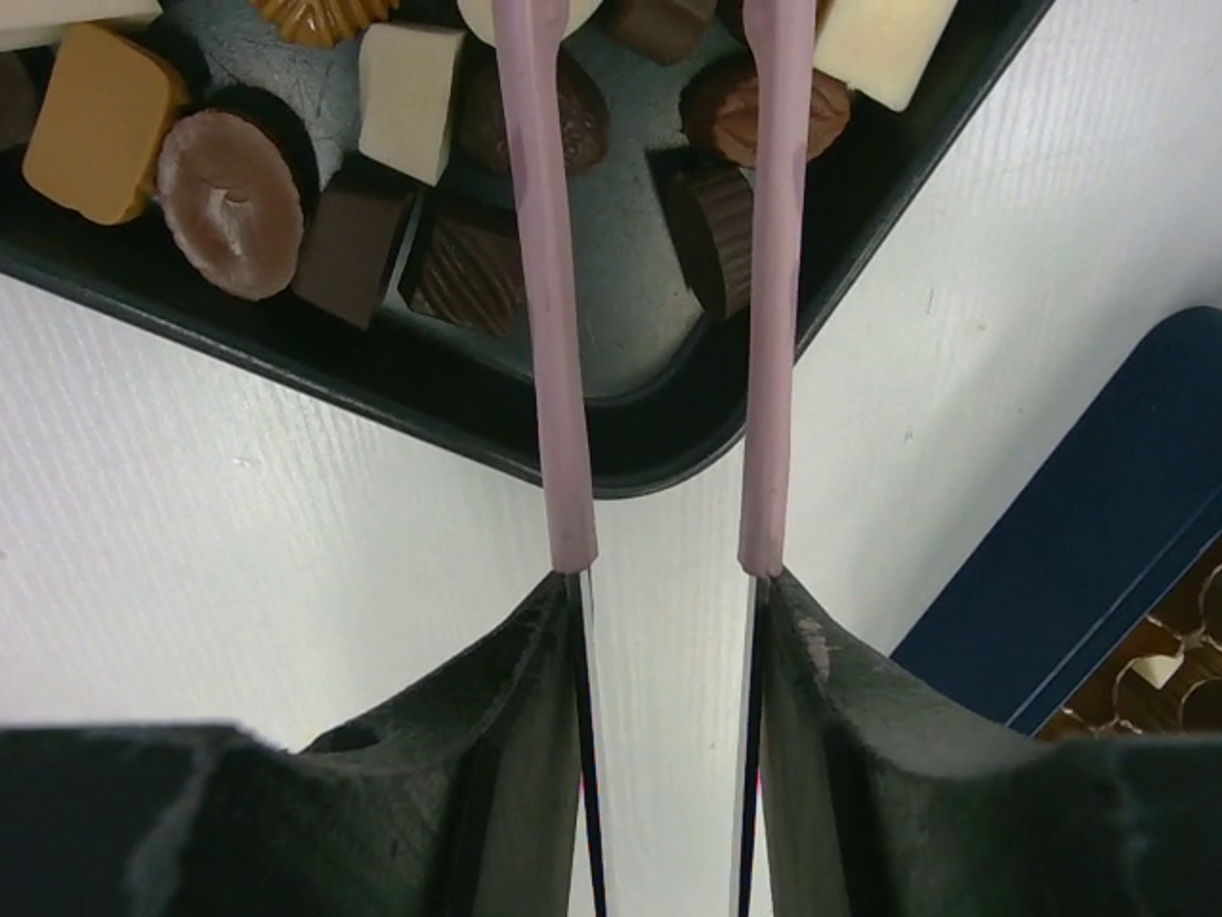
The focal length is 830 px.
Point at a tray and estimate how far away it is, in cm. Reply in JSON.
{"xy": [417, 373], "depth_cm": 19.0}
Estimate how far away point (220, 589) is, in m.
0.219
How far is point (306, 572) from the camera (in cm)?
22.3
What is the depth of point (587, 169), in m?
0.175
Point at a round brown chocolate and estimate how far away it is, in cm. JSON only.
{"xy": [226, 186], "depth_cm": 15.4}
